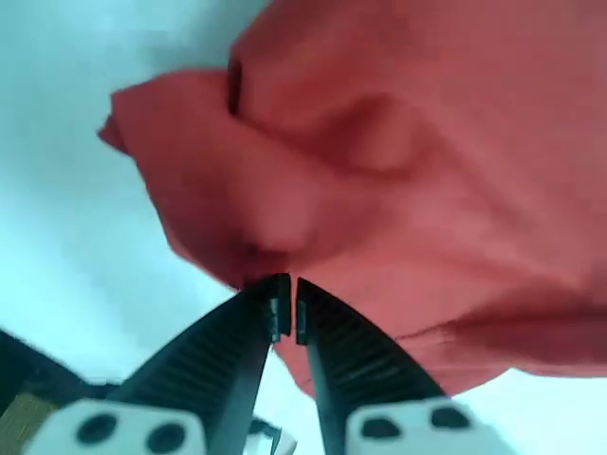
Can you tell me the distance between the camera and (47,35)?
128mm

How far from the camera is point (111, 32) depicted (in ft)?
0.413

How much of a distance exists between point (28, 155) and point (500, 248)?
0.172 metres

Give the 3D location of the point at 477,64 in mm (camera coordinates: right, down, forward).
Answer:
(45, -45, 118)

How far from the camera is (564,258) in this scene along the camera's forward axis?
5.97 inches

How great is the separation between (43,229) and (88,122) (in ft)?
0.190

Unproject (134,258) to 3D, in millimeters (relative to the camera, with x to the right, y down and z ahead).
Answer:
(-75, 13, 179)

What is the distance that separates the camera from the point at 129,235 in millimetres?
172

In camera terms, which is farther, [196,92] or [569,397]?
[569,397]

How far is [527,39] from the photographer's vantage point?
0.113 meters

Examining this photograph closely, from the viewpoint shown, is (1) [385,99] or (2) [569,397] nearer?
(1) [385,99]

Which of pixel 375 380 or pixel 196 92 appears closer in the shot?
pixel 375 380

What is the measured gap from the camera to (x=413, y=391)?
84mm

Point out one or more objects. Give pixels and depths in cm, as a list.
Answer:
- red shirt [398,171]: 13.6 cm

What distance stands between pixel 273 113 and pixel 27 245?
0.418ft

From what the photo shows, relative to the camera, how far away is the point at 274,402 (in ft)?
0.749

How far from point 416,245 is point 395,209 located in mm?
18

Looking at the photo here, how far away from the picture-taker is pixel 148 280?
0.609 feet
